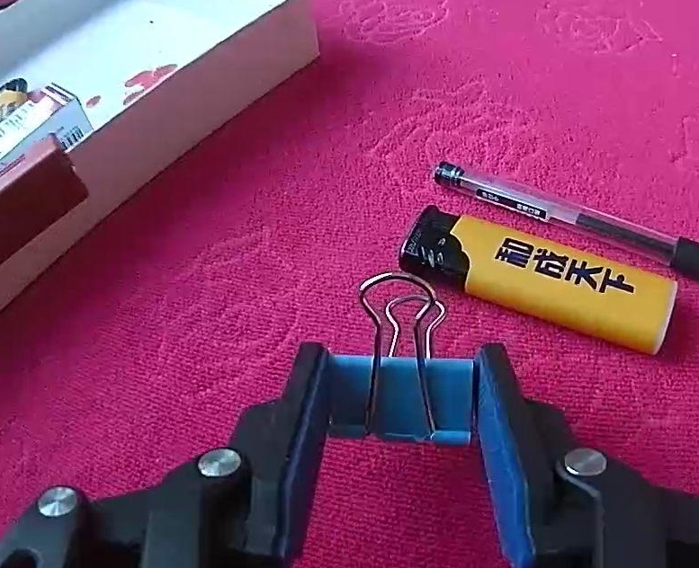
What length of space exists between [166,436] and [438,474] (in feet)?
0.254

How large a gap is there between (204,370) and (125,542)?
0.092 meters

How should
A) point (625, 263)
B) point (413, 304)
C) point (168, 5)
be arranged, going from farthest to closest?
point (168, 5) → point (413, 304) → point (625, 263)

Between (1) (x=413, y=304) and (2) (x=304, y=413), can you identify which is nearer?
(2) (x=304, y=413)

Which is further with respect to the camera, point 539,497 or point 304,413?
point 304,413

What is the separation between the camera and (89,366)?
171 millimetres

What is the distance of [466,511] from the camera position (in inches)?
4.84

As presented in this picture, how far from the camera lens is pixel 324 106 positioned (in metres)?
0.228

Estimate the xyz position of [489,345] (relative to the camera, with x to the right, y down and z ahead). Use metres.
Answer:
(0.030, 0.014, 0.118)

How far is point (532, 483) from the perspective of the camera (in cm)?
7.6

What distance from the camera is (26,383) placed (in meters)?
0.172

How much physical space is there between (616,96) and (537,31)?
2.45 inches

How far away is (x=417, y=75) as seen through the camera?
0.228 meters

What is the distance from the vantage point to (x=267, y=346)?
0.164m

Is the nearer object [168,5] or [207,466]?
[207,466]

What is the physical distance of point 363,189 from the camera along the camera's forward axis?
19.3 cm

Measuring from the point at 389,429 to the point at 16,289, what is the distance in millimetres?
163

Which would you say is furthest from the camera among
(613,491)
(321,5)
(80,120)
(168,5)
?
(168,5)

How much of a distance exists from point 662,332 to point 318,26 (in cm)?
23.4

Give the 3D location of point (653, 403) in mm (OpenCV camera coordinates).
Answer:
(77, 33, 126)

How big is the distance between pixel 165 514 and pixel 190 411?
86mm

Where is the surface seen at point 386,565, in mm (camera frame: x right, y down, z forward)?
(7, 67, 120)

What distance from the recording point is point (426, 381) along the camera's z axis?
0.118 metres
